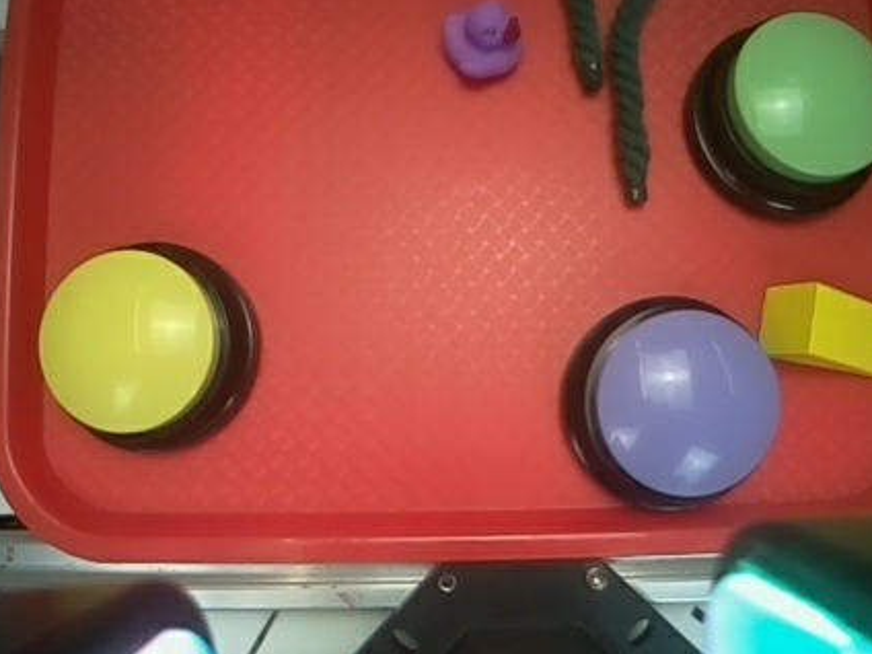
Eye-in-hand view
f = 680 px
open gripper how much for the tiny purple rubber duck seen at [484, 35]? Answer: About 0.033 m across.
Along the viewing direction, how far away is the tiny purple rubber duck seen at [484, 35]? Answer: I'd say 0.287 m.
